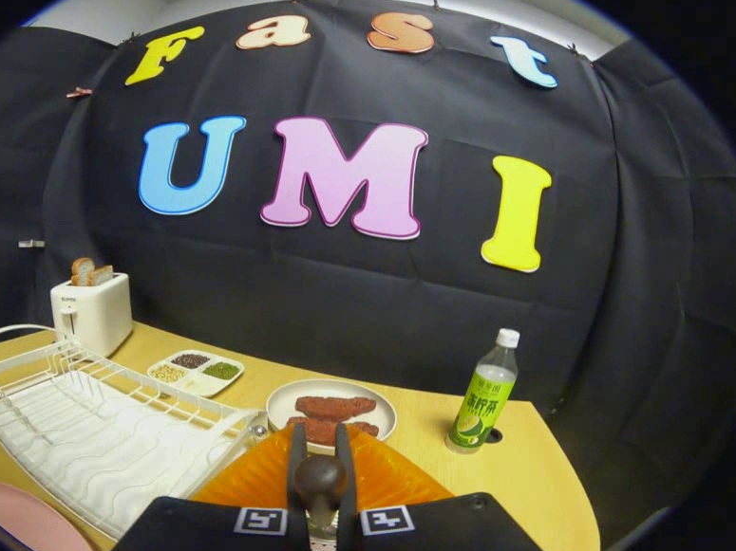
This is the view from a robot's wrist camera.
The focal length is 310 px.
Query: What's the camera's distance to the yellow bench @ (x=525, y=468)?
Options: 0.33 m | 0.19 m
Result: 0.33 m
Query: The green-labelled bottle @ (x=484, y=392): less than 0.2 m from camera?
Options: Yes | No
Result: No
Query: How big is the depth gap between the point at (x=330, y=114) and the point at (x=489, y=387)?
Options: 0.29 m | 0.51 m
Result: 0.29 m
